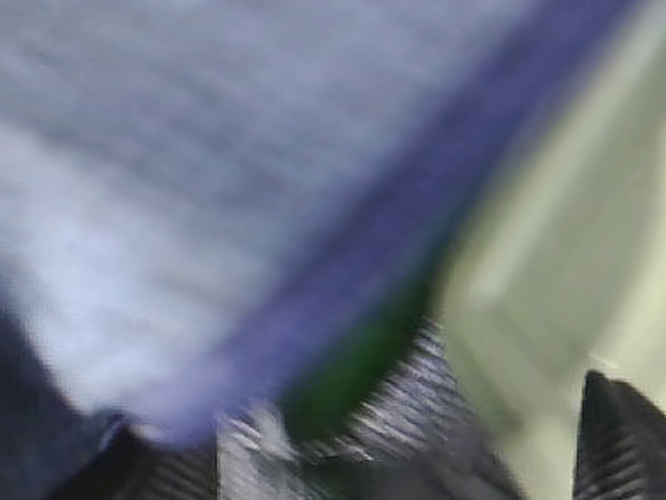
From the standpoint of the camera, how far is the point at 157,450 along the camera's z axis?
0.098 m

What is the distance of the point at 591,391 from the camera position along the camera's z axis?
10.9cm

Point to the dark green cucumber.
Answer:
(354, 367)

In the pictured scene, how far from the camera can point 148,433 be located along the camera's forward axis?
0.100m

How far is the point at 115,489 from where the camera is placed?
8.8 centimetres

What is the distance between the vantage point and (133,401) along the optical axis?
0.110 metres

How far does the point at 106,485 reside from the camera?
0.089m
